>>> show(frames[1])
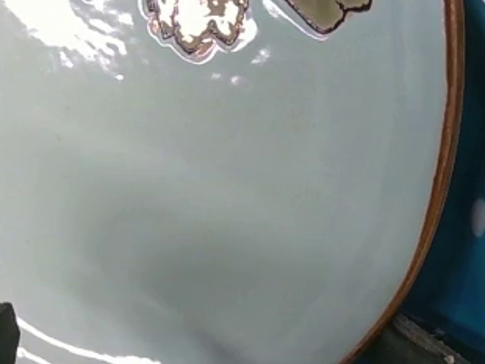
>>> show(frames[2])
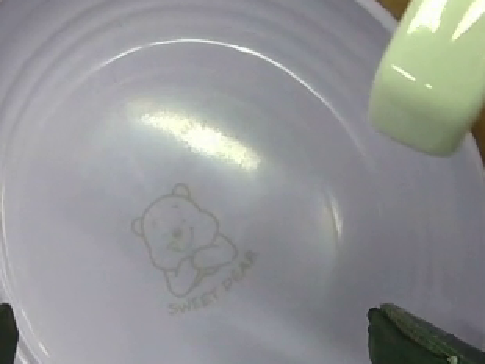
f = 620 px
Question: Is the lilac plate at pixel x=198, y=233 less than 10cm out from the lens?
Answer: No

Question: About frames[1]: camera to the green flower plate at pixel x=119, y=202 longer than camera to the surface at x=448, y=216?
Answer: Yes

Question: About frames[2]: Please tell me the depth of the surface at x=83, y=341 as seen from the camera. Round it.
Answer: It's about 23cm away.

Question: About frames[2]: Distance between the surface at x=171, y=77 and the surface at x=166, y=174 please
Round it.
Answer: About 3cm, straight-line.

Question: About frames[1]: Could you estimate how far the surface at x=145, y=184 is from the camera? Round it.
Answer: That's 16cm.

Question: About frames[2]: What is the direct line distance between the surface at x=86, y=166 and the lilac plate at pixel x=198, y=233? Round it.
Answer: The distance is about 5cm.

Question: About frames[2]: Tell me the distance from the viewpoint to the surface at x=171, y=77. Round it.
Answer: 21cm.

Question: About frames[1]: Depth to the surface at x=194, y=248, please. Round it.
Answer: Roughly 16cm from the viewpoint.

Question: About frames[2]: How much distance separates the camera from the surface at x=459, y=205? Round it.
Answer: The surface at x=459, y=205 sits about 16cm away.

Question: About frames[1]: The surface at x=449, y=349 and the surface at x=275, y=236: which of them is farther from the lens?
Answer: The surface at x=275, y=236.

